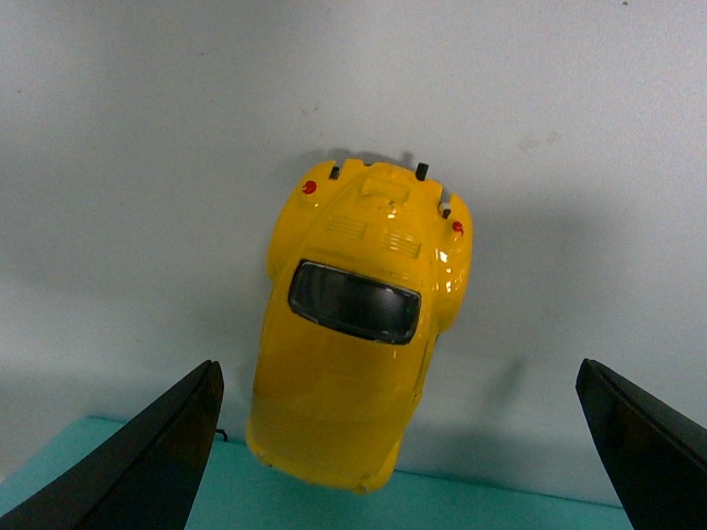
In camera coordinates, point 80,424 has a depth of 149 millimetres.
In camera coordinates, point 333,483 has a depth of 104 millimetres.
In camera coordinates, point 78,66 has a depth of 107 millimetres.
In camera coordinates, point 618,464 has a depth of 87 millimetres.
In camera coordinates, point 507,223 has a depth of 107 millimetres.
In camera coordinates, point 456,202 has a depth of 88 millimetres.
